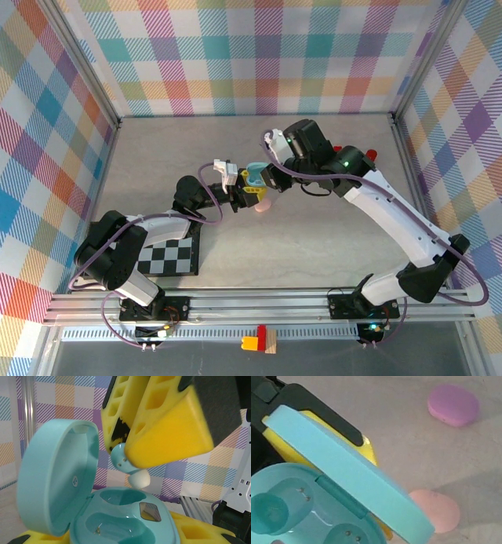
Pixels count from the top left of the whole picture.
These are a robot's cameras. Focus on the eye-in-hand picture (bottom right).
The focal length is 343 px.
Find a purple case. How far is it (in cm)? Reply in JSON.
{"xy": [453, 404], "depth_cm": 39.1}
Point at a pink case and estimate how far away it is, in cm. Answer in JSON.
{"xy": [434, 510], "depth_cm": 35.8}
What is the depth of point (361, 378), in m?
0.45
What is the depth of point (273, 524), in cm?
11.9
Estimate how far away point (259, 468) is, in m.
0.17
